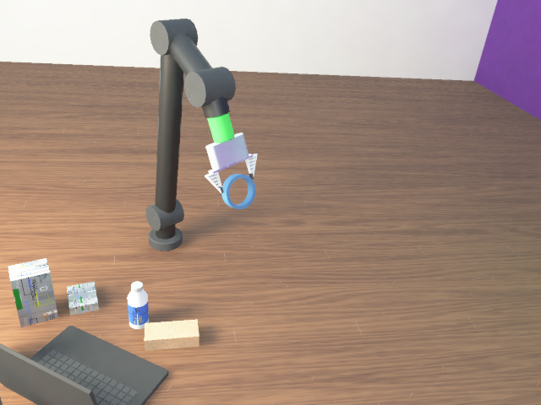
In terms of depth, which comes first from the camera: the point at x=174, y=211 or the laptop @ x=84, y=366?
laptop @ x=84, y=366
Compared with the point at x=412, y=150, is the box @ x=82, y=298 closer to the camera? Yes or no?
yes
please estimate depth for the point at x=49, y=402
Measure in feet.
3.5
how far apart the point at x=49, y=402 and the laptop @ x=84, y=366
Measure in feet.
0.5
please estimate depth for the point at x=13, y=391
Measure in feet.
3.7
